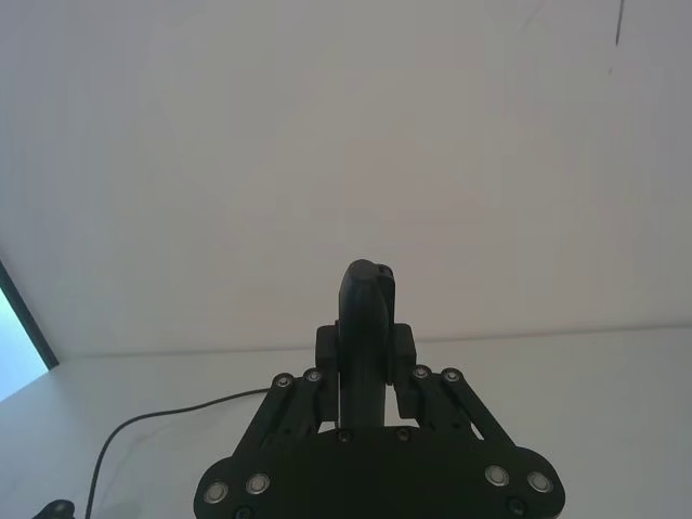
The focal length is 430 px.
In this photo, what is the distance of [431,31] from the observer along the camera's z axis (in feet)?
1.506

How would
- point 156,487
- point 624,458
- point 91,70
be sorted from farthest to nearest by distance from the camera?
1. point 91,70
2. point 156,487
3. point 624,458

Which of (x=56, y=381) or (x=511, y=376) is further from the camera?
(x=56, y=381)

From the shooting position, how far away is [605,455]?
0.351m

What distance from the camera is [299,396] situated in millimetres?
142

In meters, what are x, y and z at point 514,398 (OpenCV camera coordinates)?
(0.173, 0.142, 0.434)

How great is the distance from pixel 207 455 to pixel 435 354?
293mm

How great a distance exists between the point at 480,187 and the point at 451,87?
120mm

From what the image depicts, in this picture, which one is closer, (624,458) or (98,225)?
(624,458)

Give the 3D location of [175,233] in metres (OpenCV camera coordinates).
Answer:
(-0.254, -0.039, 0.635)

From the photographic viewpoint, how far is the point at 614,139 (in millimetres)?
448

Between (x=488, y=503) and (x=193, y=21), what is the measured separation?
0.577 m

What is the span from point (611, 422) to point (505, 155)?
0.956ft

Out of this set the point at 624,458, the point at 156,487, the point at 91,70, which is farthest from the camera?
the point at 91,70

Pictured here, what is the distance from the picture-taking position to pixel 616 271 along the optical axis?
0.506 m

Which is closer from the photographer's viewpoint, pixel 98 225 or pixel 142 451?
pixel 142 451

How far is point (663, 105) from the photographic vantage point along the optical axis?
1.405ft

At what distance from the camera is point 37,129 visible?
0.615 m

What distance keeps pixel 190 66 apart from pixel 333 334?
49.4 centimetres

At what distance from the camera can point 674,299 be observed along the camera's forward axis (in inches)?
19.95

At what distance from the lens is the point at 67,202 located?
65.7 centimetres

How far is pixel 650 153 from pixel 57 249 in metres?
0.846

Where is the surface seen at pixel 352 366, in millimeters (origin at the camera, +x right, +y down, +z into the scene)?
(2, 40, 157)
